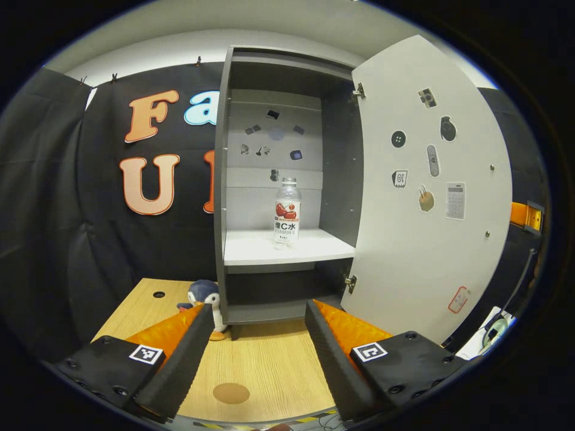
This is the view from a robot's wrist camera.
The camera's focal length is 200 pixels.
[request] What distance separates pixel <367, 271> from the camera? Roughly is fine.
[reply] 45 cm
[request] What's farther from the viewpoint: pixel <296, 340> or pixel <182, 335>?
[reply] Pixel <296, 340>
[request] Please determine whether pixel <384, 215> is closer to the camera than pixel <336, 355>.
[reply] No
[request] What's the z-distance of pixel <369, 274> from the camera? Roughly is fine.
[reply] 44 cm
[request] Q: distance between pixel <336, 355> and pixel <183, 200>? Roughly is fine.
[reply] 87 cm
